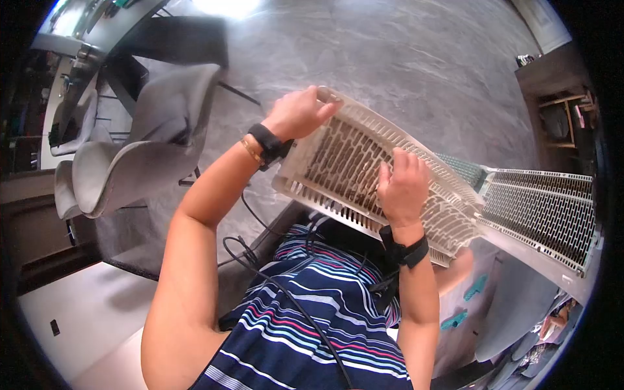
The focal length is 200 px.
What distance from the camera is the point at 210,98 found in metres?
0.542

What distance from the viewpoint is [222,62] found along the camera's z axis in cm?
94.4

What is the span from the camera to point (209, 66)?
1.740 feet

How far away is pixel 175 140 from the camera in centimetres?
46.5

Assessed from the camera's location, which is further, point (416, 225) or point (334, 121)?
point (334, 121)

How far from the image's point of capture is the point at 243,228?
3.472 ft

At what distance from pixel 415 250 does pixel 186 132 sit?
638mm

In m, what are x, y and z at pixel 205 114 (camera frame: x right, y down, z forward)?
(-0.338, -0.255, 0.535)

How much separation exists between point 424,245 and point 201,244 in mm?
335

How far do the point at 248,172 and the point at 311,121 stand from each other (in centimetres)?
12.4

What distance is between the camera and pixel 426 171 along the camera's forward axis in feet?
0.978

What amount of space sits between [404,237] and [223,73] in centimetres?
127.4

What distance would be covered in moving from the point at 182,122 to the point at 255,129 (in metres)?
0.383

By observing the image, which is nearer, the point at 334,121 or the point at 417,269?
the point at 417,269

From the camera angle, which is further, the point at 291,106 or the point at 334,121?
the point at 334,121

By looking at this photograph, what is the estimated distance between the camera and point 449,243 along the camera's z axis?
16.39 inches

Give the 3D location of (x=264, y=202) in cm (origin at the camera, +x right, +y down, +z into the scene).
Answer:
(-25.0, 4.1, 103.4)

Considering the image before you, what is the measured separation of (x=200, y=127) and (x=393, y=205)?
572mm

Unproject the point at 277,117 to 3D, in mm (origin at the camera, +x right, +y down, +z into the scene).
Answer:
(-53, -118, 289)

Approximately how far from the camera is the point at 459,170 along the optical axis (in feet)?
1.703

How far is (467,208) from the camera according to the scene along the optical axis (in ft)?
1.427
